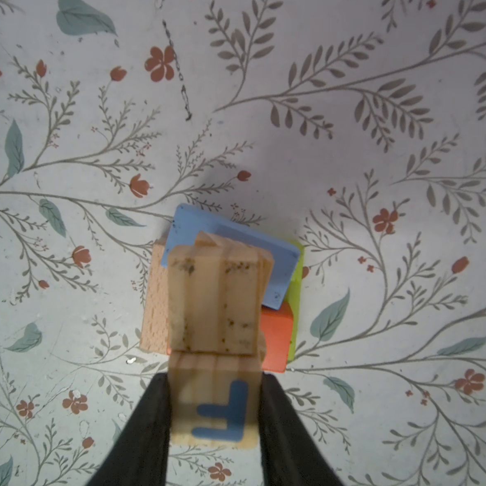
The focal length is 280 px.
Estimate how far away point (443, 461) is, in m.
0.173
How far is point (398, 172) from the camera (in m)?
0.145
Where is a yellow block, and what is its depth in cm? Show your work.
Location: (214, 384)
Opposite edges: (211, 445), (216, 354)
Apparent size = √((216 − 211)² + (445 − 354)²) = 91 px
True size ≈ 2.8 cm
Distance from the camera = focal length × true size / apparent size = 280 × 2.8 / 91 = 8.6 cm
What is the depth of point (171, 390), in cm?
8.7
